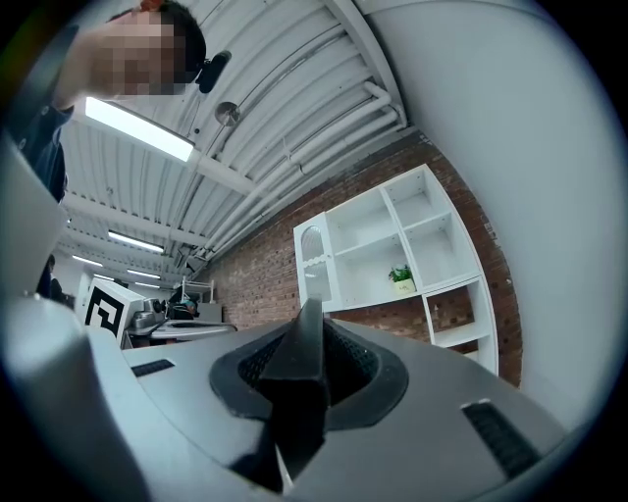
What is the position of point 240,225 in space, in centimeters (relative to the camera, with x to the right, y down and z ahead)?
(-106.0, -34.1, 200.4)

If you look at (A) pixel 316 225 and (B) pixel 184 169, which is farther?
(B) pixel 184 169

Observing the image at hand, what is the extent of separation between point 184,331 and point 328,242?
867mm

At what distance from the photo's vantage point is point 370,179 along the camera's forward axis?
122.3cm

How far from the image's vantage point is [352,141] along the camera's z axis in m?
1.10

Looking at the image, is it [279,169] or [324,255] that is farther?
[279,169]

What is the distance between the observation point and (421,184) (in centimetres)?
79.0

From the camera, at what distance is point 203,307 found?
2.05 m

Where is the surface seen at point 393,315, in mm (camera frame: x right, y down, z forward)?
(529, 444, 873)

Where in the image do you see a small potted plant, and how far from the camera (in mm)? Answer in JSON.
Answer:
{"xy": [399, 276], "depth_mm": 773}

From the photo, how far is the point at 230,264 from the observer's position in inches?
99.92

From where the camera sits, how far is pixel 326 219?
1006mm

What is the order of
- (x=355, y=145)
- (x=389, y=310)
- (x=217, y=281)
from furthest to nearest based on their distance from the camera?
(x=217, y=281) > (x=355, y=145) > (x=389, y=310)

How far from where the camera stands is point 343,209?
1.00 metres

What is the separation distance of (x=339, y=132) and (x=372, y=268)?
1.10 meters

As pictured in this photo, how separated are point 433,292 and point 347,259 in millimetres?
560

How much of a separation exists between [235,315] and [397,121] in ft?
10.20

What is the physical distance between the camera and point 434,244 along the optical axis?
777 millimetres
